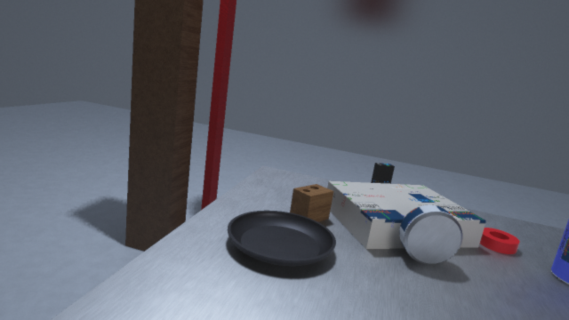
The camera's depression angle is 15 degrees.
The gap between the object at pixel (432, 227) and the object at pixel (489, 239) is 11.6 cm.
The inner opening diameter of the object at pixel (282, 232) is 15.1 cm.
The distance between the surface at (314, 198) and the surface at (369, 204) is 9.2 cm.
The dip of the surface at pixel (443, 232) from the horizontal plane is 90 degrees.
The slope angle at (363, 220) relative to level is 90 degrees.
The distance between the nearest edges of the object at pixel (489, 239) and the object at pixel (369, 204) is 1.6 cm.
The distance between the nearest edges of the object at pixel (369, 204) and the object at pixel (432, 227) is 0.6 cm.
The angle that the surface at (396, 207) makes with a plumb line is 90 degrees.
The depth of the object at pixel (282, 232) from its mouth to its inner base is 1.7 cm.
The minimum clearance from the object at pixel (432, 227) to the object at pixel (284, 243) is 10.0 cm.
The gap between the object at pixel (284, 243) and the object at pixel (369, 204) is 5.5 cm.
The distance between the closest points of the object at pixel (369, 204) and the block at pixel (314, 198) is 1.6 cm.
